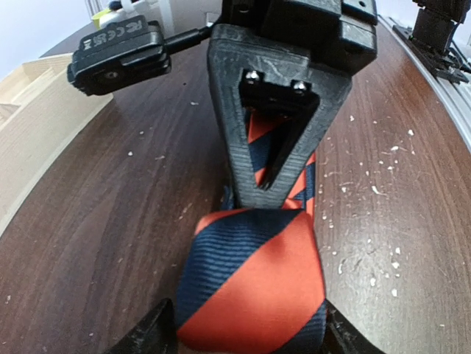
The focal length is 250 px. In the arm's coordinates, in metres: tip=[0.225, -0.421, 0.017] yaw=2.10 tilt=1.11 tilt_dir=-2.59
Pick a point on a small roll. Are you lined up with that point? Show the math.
Small roll: pixel (249, 287)
Where the gripper would land, going straight down: (244, 313)
Gap right in the picture ≈ 0.003 m
Gap up in the picture ≈ -0.001 m
Picture right, in the arm's axes = (cos(yaw), sin(yaw)) = (cos(2.10), sin(2.10)) = (-0.505, 0.863)
Picture up, in the arm's axes = (-sin(yaw), cos(yaw)) = (-0.863, -0.505)
Move = gap right * picture right + gap up * picture up = 0.003 * (-0.505, 0.863) + (-0.001) * (-0.863, -0.505) = (-0.001, 0.003) m
Target = tip + move = (0.225, -0.421) + (-0.001, 0.003) = (0.224, -0.418) m
Distance to move = sqrt((-0.001)^2 + 0.003^2) = 0.003 m
Lined up (within 0.02 m)? 0.003 < 0.02, so yes
